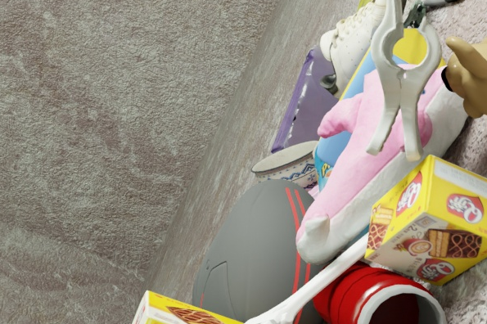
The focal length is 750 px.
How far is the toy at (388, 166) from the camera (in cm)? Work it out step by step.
Opposite edges: (296, 248), (457, 95)
Real size across the view ≈ 23.2 cm
Apparent size = sqrt((457 - 296)^2 + (248 - 95)^2) = 222 px
Distance = focal length * real size / apparent size = 750 * 23.2 / 222 = 78.4 cm
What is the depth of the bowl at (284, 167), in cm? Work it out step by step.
Opposite edges: (251, 169), (315, 169)
Real size across the view ≈ 9.7 cm
Apparent size = 315 - 251 = 64 px
Distance = focal length * real size / apparent size = 750 * 9.7 / 64 = 113.7 cm
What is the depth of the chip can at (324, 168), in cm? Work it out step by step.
Opposite edges: (327, 138), (345, 247)
Real size across the view ≈ 14.3 cm
Apparent size = sqrt((345 - 327)^2 + (247 - 138)^2) = 110 px
Distance = focal length * real size / apparent size = 750 * 14.3 / 110 = 97.5 cm
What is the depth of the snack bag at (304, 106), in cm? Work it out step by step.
Opposite edges: (317, 47), (276, 152)
Real size across the view ≈ 18.7 cm
Apparent size = sqrt((317 - 276)^2 + (152 - 47)^2) = 113 px
Distance = focal length * real size / apparent size = 750 * 18.7 / 113 = 124.1 cm
